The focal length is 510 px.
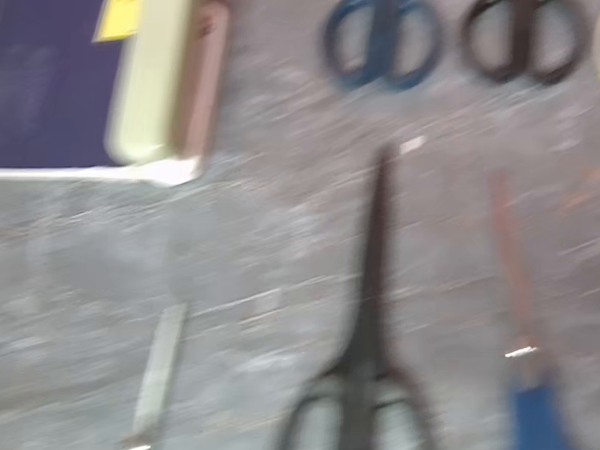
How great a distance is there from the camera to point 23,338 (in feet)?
1.032

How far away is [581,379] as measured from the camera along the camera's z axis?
0.674ft

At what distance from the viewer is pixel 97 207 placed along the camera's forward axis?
0.327 metres

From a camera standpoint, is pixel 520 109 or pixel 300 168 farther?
pixel 300 168

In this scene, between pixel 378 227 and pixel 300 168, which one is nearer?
pixel 378 227

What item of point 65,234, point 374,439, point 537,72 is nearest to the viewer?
point 374,439

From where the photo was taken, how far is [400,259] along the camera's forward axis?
253mm

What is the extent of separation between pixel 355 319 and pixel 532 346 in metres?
0.086

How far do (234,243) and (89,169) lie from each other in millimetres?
93

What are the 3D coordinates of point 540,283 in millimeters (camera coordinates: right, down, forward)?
(115, 26, 225)

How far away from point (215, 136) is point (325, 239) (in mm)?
91

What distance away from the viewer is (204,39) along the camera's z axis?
31.1 cm

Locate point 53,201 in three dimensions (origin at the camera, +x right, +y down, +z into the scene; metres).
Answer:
(-0.135, -0.011, 0.339)

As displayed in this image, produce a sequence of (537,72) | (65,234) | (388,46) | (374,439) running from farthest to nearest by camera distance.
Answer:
(65,234), (388,46), (537,72), (374,439)

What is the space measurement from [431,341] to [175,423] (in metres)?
0.130

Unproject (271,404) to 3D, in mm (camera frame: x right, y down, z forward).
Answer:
(-11, 81, 251)

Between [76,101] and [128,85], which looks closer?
[128,85]

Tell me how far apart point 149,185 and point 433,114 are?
164 mm

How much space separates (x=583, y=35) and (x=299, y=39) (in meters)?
0.164

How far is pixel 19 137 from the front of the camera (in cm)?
35.0

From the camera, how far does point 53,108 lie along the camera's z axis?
347 mm

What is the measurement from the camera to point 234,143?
310 mm

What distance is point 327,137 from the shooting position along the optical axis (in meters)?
0.291
